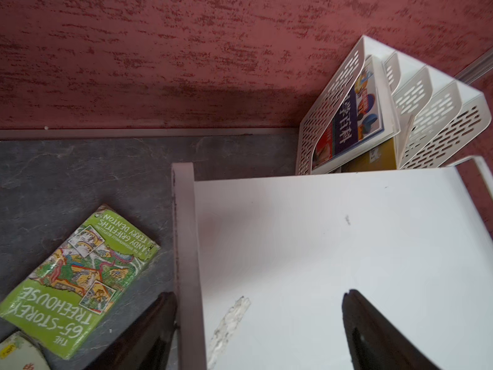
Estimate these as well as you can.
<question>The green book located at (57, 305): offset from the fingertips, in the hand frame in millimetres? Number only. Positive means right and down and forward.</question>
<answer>(-327, +227, +154)</answer>
